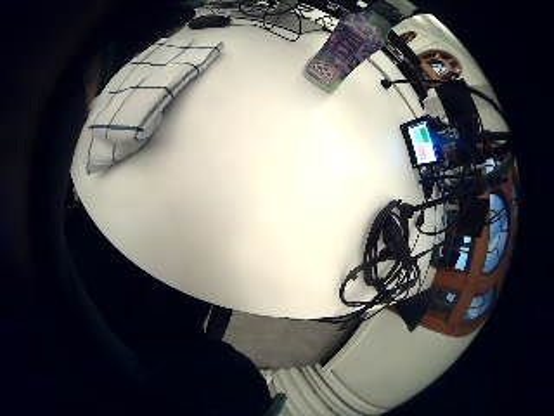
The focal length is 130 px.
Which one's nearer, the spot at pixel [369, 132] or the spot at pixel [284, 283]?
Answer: The spot at pixel [284, 283]
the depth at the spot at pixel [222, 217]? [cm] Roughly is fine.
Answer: 12 centimeters
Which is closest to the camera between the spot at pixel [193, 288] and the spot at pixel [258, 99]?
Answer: The spot at pixel [193, 288]
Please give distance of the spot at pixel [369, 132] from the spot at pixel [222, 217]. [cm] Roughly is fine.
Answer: 27 centimeters
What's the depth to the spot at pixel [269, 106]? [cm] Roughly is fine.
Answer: 14 centimeters
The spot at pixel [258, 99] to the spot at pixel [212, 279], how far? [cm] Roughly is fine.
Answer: 22 centimeters
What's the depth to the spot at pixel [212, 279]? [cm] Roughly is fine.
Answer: 12 centimeters
